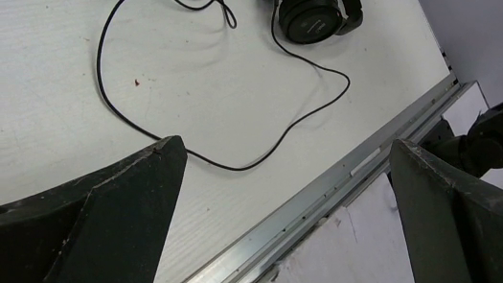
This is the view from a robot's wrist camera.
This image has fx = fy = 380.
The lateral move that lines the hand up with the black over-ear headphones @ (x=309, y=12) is 1.5 cm right.
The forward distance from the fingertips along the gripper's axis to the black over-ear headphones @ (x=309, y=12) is 23.8 cm.
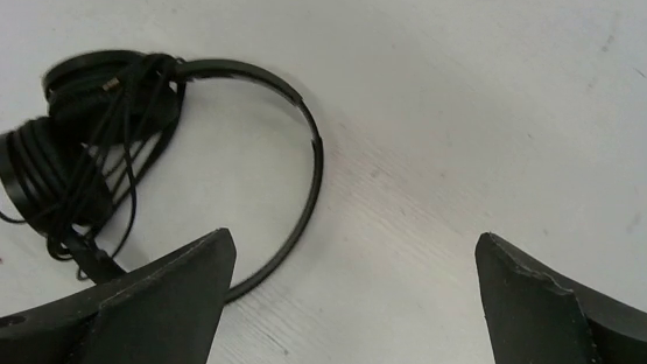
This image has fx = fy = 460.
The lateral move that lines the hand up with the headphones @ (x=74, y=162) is 16.3 cm left.
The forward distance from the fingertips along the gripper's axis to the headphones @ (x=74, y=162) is 9.1 cm.
